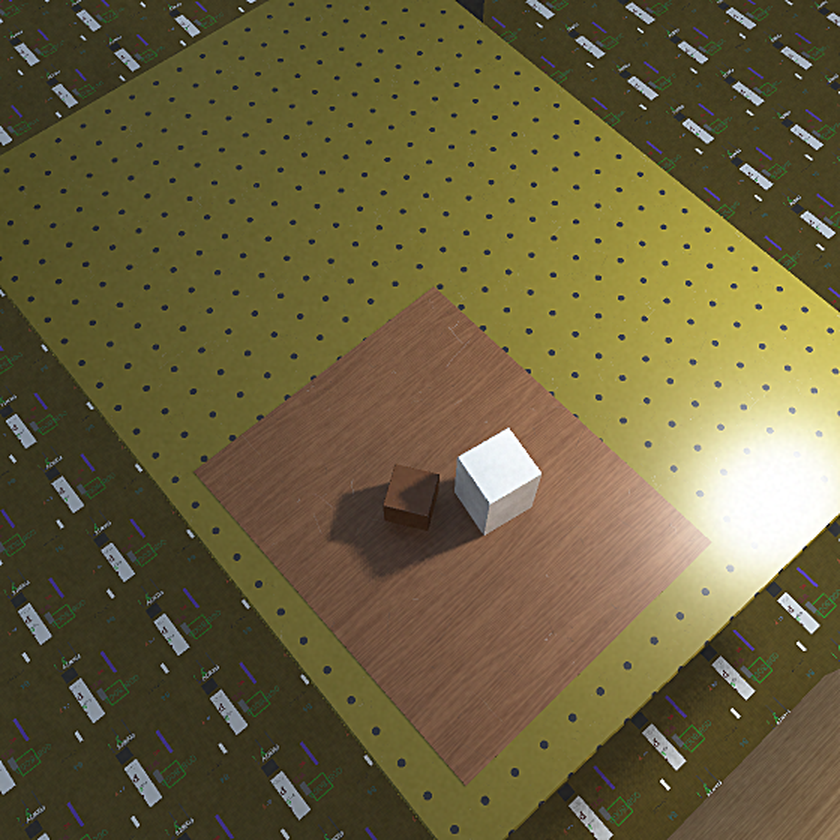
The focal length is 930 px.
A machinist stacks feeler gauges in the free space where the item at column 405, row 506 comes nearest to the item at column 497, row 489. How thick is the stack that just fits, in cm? 1.7
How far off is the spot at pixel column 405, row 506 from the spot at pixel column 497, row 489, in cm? 10.1
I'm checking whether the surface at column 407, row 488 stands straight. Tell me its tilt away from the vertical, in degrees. 90
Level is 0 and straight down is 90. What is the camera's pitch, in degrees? 65
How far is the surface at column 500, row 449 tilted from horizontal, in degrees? 0
